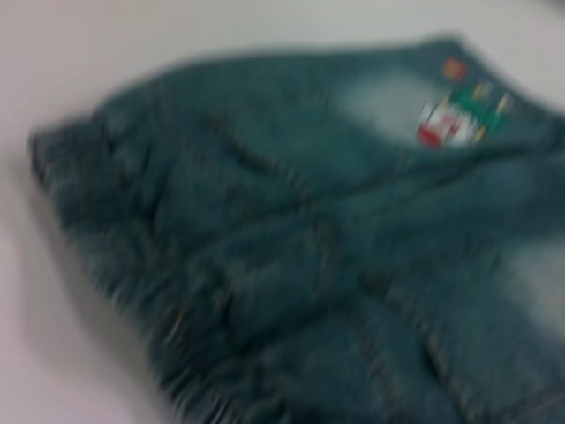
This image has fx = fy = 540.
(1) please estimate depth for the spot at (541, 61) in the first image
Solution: 62.5 cm
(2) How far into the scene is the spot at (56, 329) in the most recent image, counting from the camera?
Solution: 27.0 cm
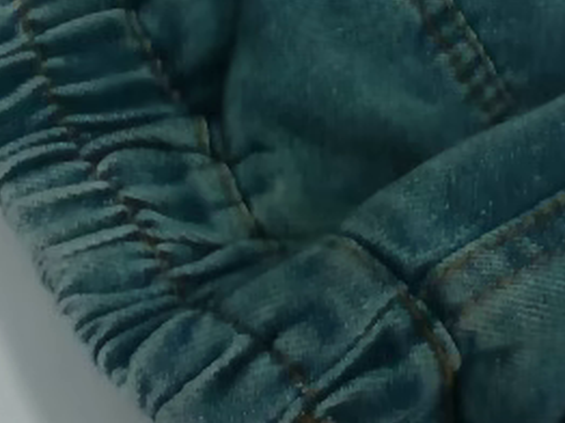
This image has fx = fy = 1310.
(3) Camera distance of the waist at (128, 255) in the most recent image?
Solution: 24.1 cm
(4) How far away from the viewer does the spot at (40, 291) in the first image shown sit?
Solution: 28.0 cm
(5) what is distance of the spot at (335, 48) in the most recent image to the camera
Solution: 26.5 cm
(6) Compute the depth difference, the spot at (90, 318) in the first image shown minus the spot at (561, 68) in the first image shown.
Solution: -35.8 cm
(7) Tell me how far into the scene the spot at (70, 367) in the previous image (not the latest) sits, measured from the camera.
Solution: 26.4 cm
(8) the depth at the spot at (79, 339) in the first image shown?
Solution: 26.9 cm
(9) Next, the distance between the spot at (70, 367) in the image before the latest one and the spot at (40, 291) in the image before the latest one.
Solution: 4.4 cm
